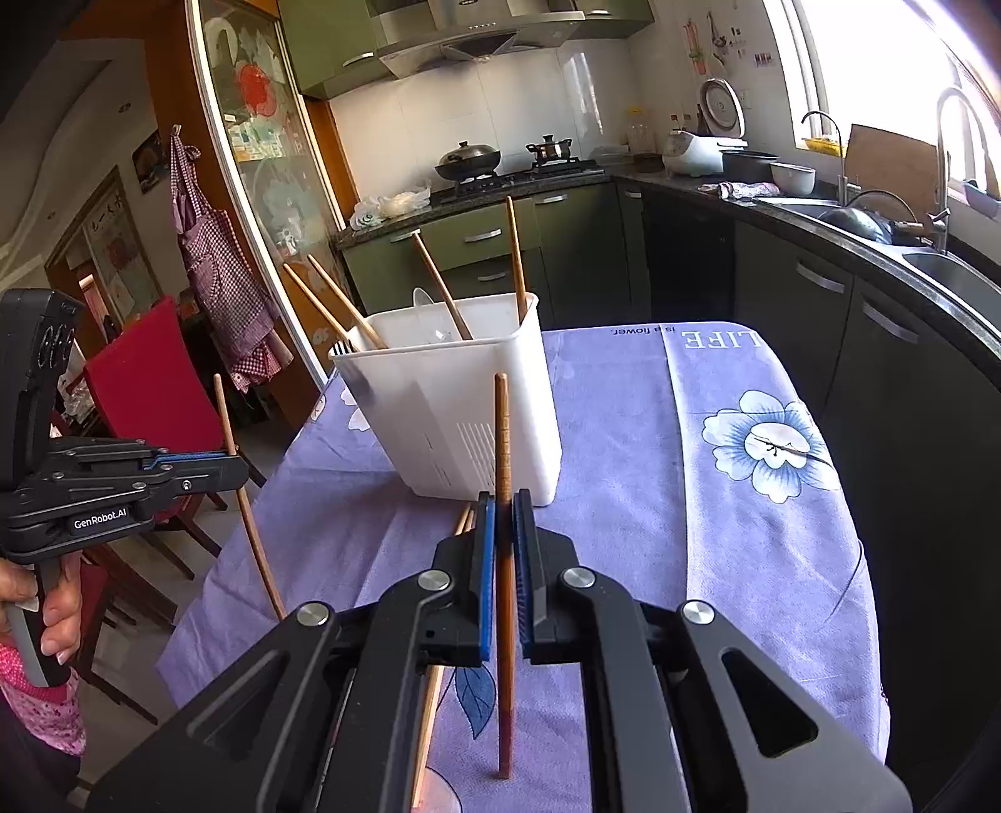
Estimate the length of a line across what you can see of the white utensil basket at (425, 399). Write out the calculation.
Physical size ≈ 15.8 cm
Edge pixels: (432, 304), (463, 499)
Size in pixels = √((463 − 432)² + (499 − 304)²) = 197 px
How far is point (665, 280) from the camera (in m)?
1.263
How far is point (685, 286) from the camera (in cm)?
112.0
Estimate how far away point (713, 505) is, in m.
0.257
